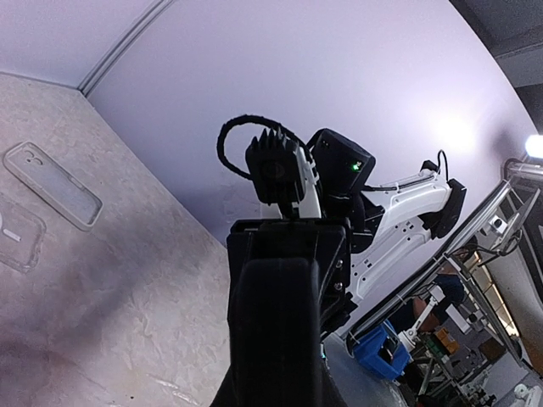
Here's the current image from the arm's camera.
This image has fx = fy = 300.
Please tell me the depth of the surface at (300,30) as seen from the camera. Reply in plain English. The surface at (300,30) appears at a camera distance of 0.650 metres.
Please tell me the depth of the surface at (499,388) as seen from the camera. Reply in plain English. The surface at (499,388) appears at a camera distance of 2.373 metres.
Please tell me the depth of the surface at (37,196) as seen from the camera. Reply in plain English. The surface at (37,196) appears at a camera distance of 0.283 metres.
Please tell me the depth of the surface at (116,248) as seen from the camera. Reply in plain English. The surface at (116,248) appears at a camera distance of 0.356 metres.
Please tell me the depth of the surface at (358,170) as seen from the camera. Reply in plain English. The surface at (358,170) appears at a camera distance of 0.297 metres.
